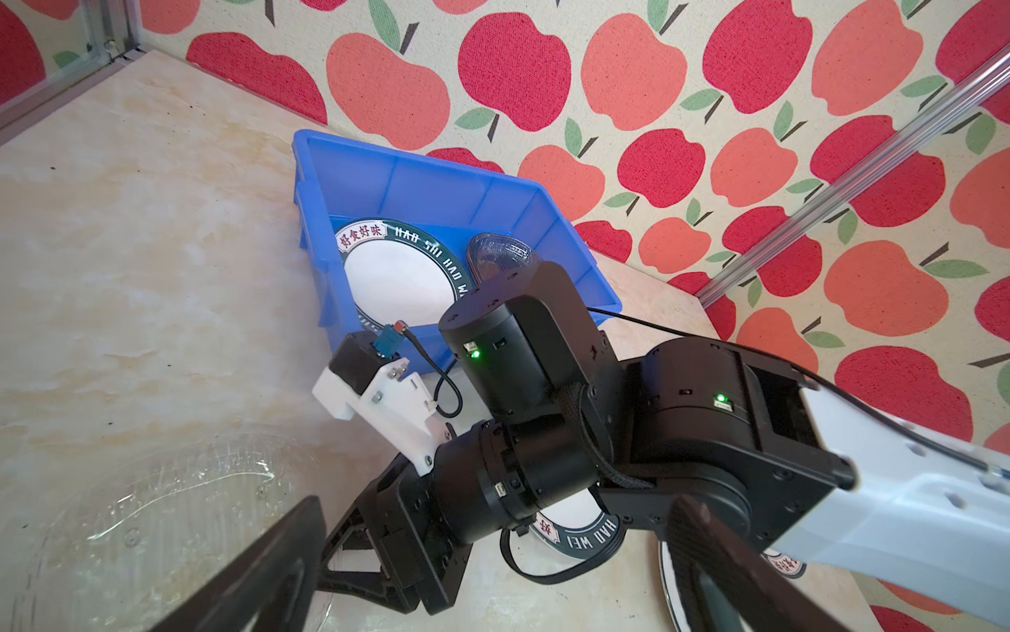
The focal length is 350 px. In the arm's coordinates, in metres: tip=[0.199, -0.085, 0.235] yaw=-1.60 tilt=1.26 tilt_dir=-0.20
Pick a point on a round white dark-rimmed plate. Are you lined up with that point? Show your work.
Round white dark-rimmed plate: at (405, 273)
Spot straight below the gripper: (350, 599)
Gap right in the image ≈ -0.009 m (as if seen from straight overhead; perspective puts the point's pixel right of the landing spot)
Gap up in the image ≈ 0.301 m
Image right, in the arm's axes = (cos(yaw), sin(yaw)) = (cos(-1.60), sin(-1.60)) = (-0.029, -1.000)
Image up, in the arm's axes = (-sin(yaw), cos(yaw)) = (1.000, -0.029)
Move = gap right × image right + gap up × image up = -0.009 × (-0.029, -1.000) + 0.301 × (1.000, -0.029) = (0.301, 0.000) m
New position = tip + move = (0.199, -0.085) + (0.301, 0.000) = (0.500, -0.085) m
Distance to move = √(0.301² + 0.000²) = 0.301 m
Lined up (within 0.02 m)? 0.301 ≥ 0.02, so no
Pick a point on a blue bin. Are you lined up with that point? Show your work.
Blue bin: at (355, 180)
Spot straight below the gripper: (350, 599)
Gap right in the image ≈ -0.095 m
Gap up in the image ≈ 0.360 m
Image right, in the arm's axes = (cos(yaw), sin(yaw)) = (cos(-1.60), sin(-1.60)) = (-0.029, -1.000)
Image up, in the arm's axes = (-sin(yaw), cos(yaw)) = (1.000, -0.029)
Move = gap right × image right + gap up × image up = -0.095 × (-0.029, -1.000) + 0.360 × (1.000, -0.029) = (0.363, 0.085) m
New position = tip + move = (0.199, -0.085) + (0.363, 0.085) = (0.562, 0.000) m
Distance to move = √(0.363² + 0.085²) = 0.373 m
Lined up (within 0.02 m)? 0.373 ≥ 0.02, so no
